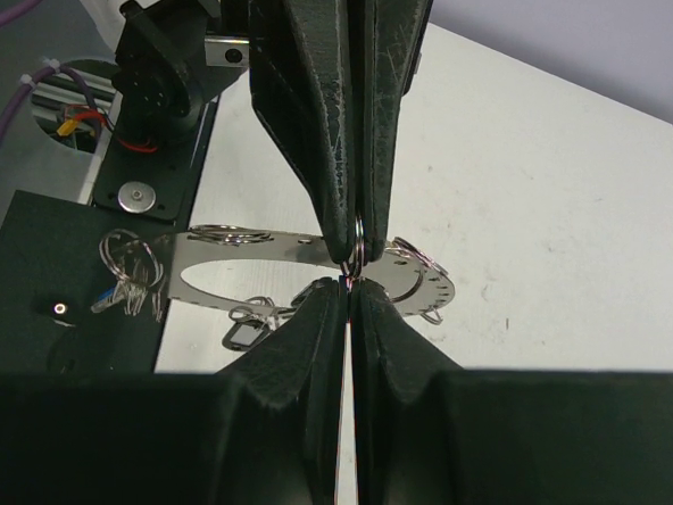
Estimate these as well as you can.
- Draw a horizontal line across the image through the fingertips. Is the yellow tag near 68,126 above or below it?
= Above
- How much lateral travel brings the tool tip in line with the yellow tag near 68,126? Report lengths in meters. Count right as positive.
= -0.240
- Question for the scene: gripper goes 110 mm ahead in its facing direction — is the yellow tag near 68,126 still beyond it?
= Yes
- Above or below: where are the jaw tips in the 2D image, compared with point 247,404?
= Above
